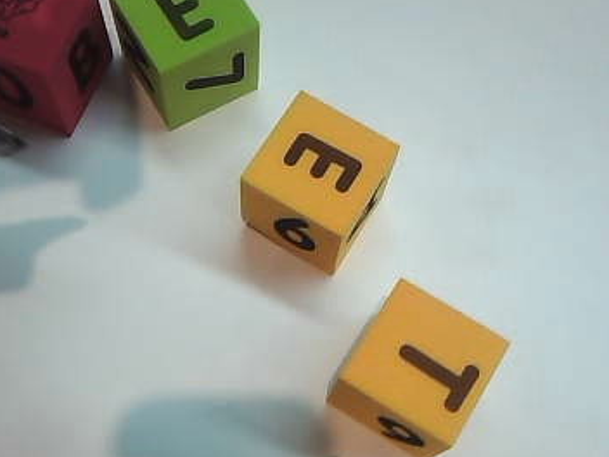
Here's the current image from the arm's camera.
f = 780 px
1. To avoid crossing, the arm entering from the image's left edge should take which object, the yellow cube at x=315, y=179 or the lime-green block at x=189, y=32?
the lime-green block
2. Would shoving the lime-green block at x=189, y=32 leftward bring it closer to the middle of the picture?
no
3. If you stood behind the lens, would the red block at x=28, y=44 be on your right compared to the yellow cube at x=315, y=179?
no
4. Of the left or right border of the picture, which does the red block at x=28, y=44 sit away from?
right
